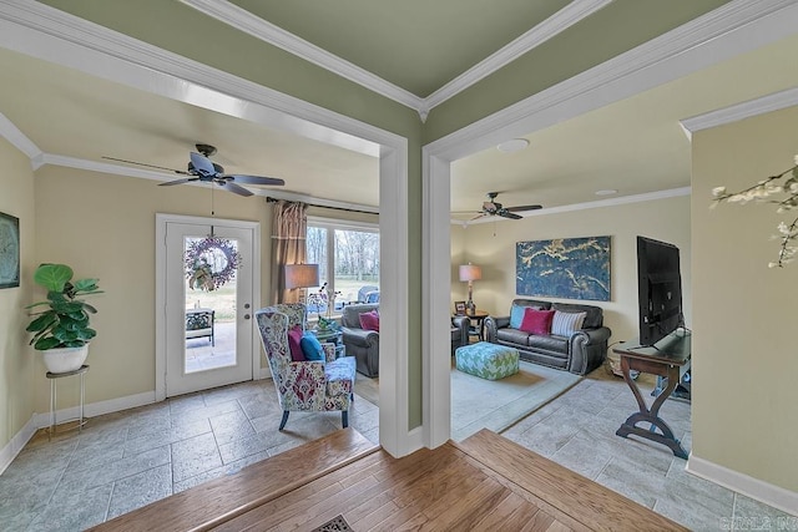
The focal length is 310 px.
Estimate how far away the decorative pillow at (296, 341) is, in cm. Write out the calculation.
Edge pixels: (294, 325), (297, 361)
True size: about 34.6 cm
Apparent size = sqrt((297 - 294)^2 + (361 - 325)^2) = 36 px
Depth = focal length * true size / apparent size = 310 * 34.6 / 36 = 297.9 cm
